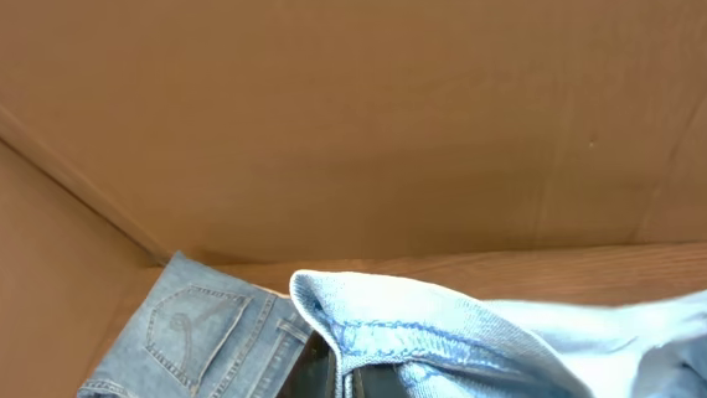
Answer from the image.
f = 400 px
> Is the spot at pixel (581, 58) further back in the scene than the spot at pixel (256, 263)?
No
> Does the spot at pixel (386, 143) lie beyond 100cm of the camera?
No
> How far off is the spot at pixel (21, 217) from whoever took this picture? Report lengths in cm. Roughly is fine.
61
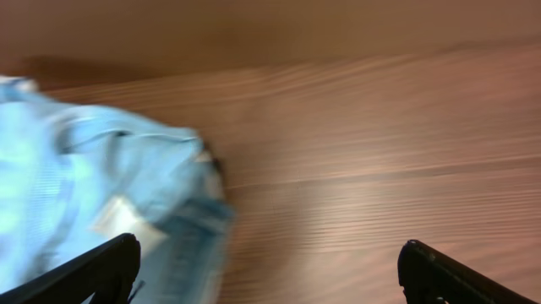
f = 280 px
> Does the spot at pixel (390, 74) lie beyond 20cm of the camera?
Yes
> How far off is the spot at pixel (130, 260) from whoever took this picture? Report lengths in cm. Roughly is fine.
9
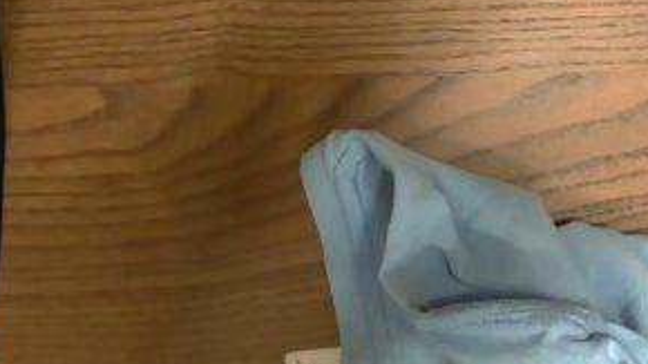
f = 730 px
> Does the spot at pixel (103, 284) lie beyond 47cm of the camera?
No
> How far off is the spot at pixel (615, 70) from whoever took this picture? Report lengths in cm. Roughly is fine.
28
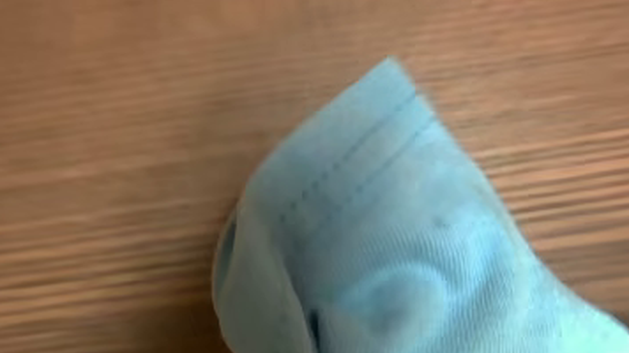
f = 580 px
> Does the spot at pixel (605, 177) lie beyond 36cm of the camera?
No
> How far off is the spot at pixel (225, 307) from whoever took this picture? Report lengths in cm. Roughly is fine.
17
